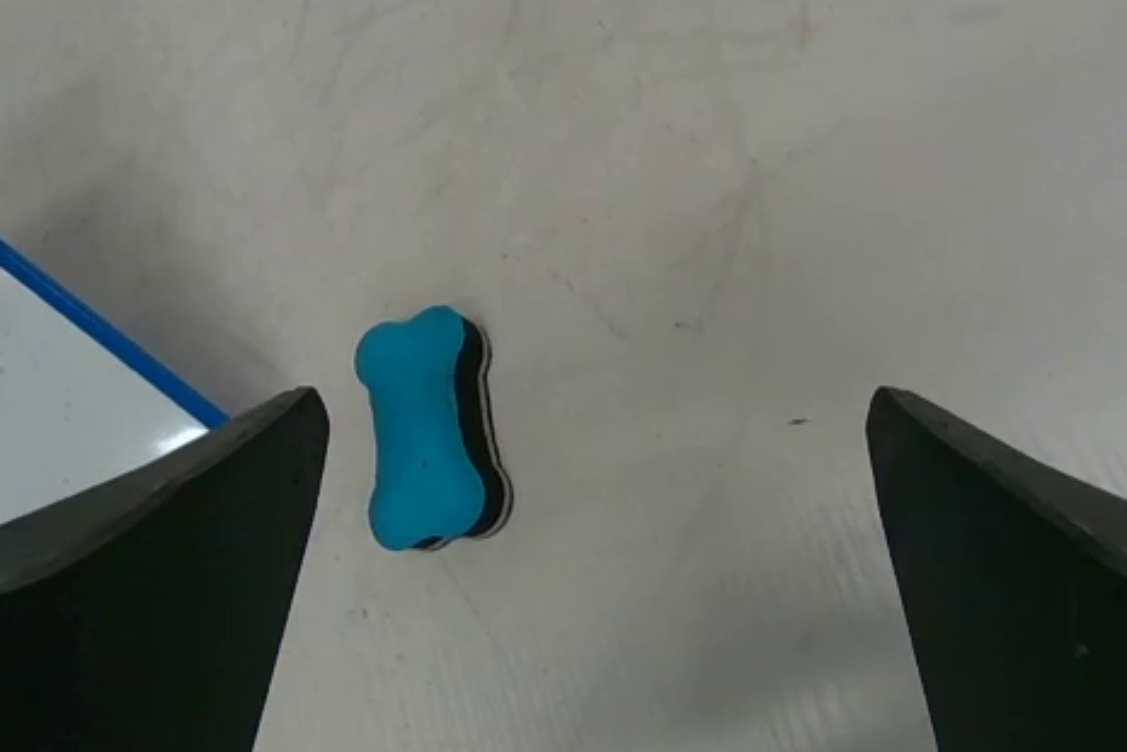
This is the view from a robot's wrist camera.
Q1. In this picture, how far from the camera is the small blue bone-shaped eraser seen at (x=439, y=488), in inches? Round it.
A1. 11 in

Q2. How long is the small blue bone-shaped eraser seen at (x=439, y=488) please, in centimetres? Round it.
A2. 7 cm

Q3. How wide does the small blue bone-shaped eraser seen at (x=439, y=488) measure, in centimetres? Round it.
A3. 4 cm

